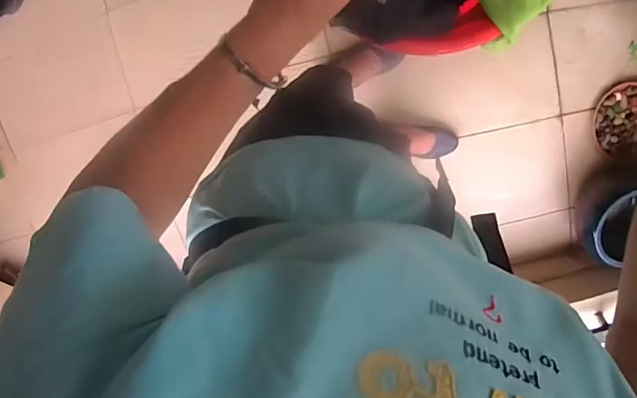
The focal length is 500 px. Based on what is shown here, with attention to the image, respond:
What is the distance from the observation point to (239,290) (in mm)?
209

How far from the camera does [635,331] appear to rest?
320 mm

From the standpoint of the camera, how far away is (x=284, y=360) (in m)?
0.187

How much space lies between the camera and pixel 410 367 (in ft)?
0.676

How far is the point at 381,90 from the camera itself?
4.391ft

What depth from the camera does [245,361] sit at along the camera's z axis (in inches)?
7.15

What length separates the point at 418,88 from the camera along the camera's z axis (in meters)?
1.312

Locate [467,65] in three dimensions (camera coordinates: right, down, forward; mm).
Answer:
(399, -361, 1267)

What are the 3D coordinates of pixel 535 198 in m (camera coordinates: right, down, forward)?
(0.652, 0.005, 1.404)

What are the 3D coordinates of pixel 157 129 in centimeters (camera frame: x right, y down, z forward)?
(-10.1, -4.2, 29.7)

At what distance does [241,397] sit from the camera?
0.170 m

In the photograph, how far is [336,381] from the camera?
18.9 cm
